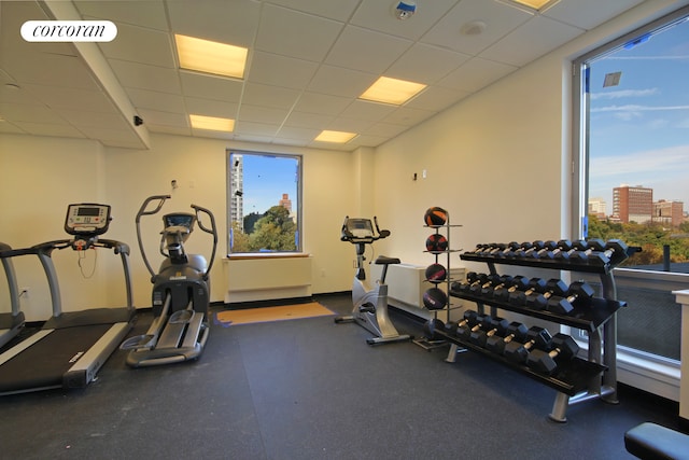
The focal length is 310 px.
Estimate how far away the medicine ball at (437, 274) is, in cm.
357.2
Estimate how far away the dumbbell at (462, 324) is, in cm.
303.9
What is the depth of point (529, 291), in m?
2.602
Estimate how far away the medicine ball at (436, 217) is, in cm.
361.5
